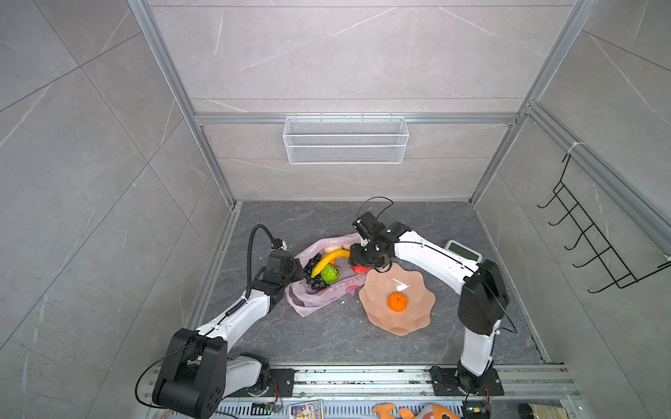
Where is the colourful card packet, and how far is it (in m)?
(314, 410), 0.693 m
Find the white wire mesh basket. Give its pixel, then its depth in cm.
(391, 133), 93.9 cm
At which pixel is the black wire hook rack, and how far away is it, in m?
(622, 277), 0.594 m
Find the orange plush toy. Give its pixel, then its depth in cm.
(383, 411), 69.0 cm
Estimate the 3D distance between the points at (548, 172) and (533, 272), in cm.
35.8
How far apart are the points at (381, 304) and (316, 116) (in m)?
0.707
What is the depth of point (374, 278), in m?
0.930
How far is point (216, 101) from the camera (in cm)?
90.5
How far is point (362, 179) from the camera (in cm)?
118.2
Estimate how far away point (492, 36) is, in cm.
76.2
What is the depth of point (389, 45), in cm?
76.8
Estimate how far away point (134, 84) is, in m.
0.691
